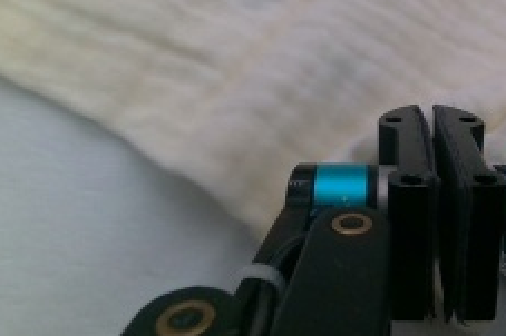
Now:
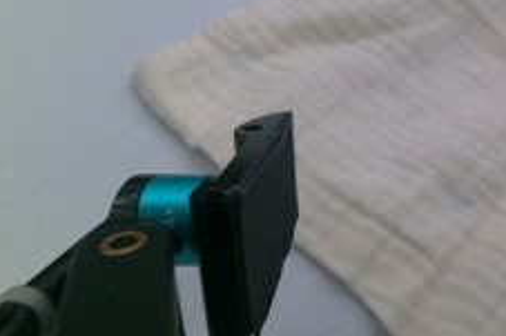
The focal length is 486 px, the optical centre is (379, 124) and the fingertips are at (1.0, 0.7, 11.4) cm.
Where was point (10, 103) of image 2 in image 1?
out of view
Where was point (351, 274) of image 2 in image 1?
[105, 109]
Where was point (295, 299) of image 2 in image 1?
[36, 160]
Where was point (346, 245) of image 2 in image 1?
[95, 74]
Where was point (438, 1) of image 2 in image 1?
out of view
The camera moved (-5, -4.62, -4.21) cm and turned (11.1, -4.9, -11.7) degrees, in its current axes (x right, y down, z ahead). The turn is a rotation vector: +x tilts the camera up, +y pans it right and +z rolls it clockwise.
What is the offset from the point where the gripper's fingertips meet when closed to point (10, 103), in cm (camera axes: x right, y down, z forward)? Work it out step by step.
In image 1: out of view, so can't triangulate
Depth: about 19.7 cm
Right of the camera: about -15.2 cm
Down from the camera: about -0.9 cm
From the fingertips = (right, down, depth) - fingertips = (-15.2, -0.9, 19.7) - (1.0, 0.7, 11.4) = (-16.2, -1.6, 8.3) cm
Between the fingers? no
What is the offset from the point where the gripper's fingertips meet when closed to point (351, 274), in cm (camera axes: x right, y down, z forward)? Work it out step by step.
In image 1: (105, 109)
Lens distortion: small
Corrected for the turn = (105, 109) rotated by (-11.1, 4.9, 11.7) degrees = (156, 153)
Shift in x = 156 - 351 = -195 px
Pixels from centre = 156 - 379 = -223 px
Depth = (focal length * move right - pixels from centre * move ahead) / shift = (486 * (-5) - (-223) * (-4.21)) / (-195) = (-2430 - 938.83) / (-195) = -3368.83 / (-195) = 17.3 cm
Right of the camera = (x - centre x) * depth / focal length = (351 - 379) * 17.3 / 486 = -1.0 cm
Down from the camera = (y - centre y) * depth / focal length = (274 - 124) * 17.3 / 486 = 5.3 cm
From the fingertips = (right, down, depth) - fingertips = (-1.0, 5.3, 17.3) - (1.0, 0.7, 11.4) = (-2.0, 4.6, 5.9) cm
Between the fingers? no
